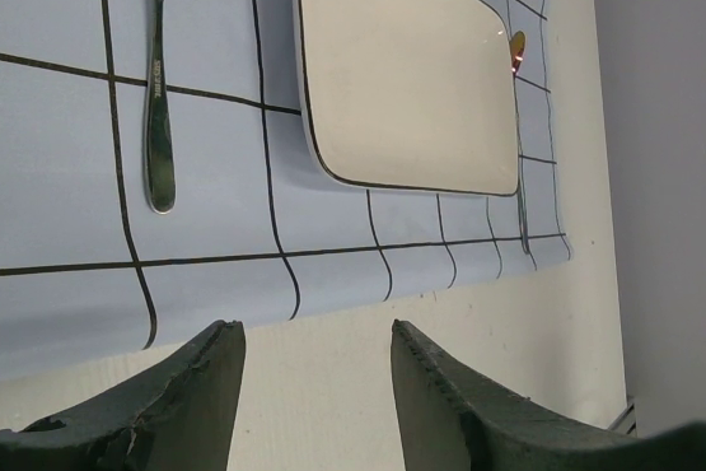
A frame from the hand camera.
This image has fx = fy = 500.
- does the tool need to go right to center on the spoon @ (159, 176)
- No.
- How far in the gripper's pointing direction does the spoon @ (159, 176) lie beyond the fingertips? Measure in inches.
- Something like 3.7 in.
